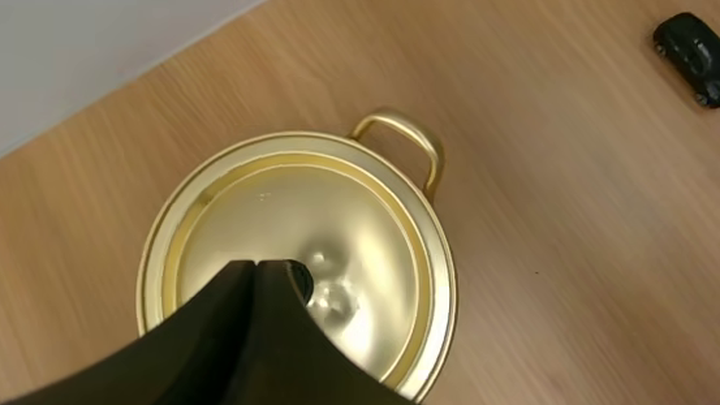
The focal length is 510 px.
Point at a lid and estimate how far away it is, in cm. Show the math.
Position in the image: (336, 231)
Opposite edges: (169, 198), (453, 269)
Apparent size = √((453 − 169)² + (269 − 198)²) = 293 px
True size ≈ 16.0 cm
Depth = focal length × true size / apparent size = 510 × 16.0 / 293 = 27.8 cm
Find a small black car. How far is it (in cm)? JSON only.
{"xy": [693, 55], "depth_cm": 32.7}
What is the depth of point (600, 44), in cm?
35.3
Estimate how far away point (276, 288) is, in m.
0.10
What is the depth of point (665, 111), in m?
0.34
